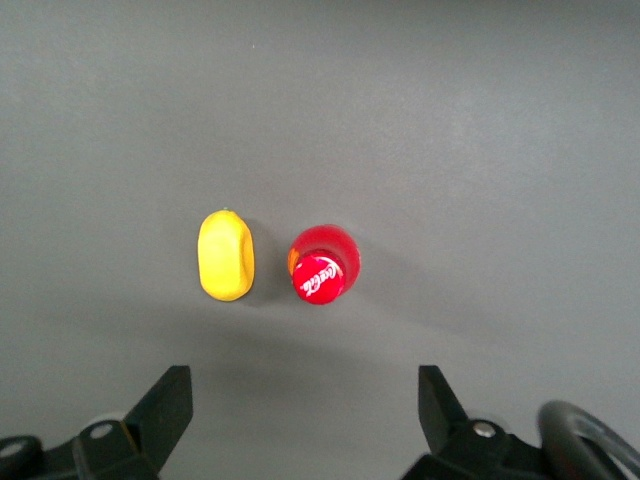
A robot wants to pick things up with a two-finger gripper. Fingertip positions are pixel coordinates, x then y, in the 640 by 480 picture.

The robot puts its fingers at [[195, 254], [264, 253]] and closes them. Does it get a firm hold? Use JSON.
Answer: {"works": true}

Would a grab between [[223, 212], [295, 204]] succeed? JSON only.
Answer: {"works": false, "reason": "finger_hits_object"}

